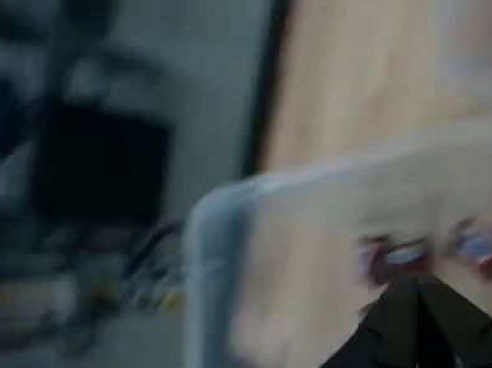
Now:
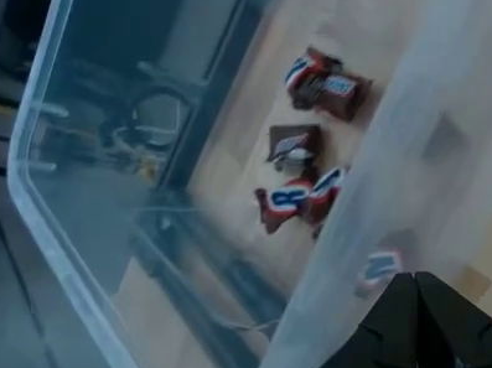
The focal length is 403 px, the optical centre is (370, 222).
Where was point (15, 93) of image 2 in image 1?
[41, 263]
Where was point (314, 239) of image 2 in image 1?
hidden
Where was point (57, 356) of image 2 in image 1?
out of view
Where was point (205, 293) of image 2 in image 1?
out of view
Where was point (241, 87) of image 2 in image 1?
[249, 258]
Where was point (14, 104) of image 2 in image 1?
[42, 273]
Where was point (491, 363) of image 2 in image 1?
on the gripper
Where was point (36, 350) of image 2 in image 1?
out of view
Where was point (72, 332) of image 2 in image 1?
out of view
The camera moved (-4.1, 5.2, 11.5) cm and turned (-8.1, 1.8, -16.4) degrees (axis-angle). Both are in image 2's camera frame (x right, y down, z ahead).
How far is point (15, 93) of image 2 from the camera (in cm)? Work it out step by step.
Match in image 1: (41, 263)
Lens distortion: too large to triangulate
Depth ≈ 241.4 cm
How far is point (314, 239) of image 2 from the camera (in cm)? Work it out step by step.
Match in image 1: hidden, so can't triangulate
Depth ≈ 29.2 cm
